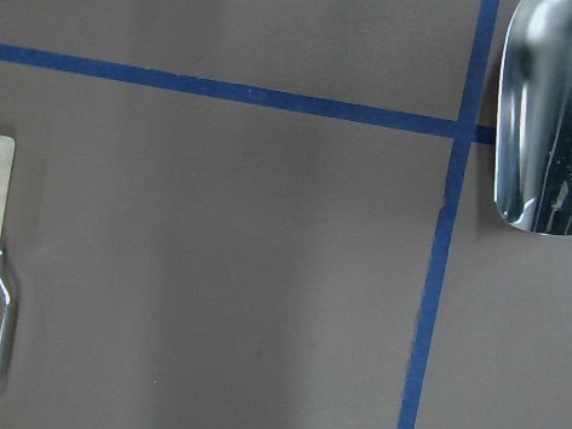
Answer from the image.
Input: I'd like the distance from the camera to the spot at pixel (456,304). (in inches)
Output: 12.5 in.
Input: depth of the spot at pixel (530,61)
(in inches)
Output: 11.2 in.
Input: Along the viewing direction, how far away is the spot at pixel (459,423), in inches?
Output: 12.6 in.
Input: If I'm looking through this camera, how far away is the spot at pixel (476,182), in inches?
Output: 12.4 in.
